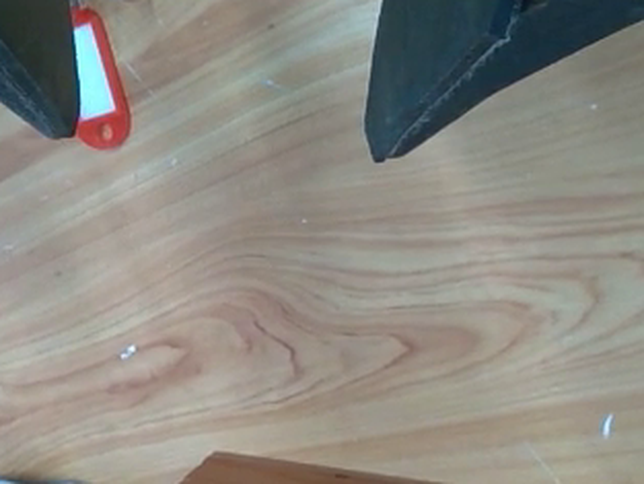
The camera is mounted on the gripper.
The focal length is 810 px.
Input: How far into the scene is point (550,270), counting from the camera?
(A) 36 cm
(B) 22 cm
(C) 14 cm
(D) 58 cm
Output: B
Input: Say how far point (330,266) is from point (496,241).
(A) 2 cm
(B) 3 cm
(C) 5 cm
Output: C
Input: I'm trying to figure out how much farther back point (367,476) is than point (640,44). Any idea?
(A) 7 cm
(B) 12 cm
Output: A
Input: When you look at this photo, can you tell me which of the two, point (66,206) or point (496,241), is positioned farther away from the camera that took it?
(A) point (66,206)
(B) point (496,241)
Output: A
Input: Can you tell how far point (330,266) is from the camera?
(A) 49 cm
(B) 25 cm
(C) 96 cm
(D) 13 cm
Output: B
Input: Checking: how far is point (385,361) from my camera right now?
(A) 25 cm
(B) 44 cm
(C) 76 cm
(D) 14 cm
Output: A
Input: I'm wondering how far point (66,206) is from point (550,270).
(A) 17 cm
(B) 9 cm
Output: A
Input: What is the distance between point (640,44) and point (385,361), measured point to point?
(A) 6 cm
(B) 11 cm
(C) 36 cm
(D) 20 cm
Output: B
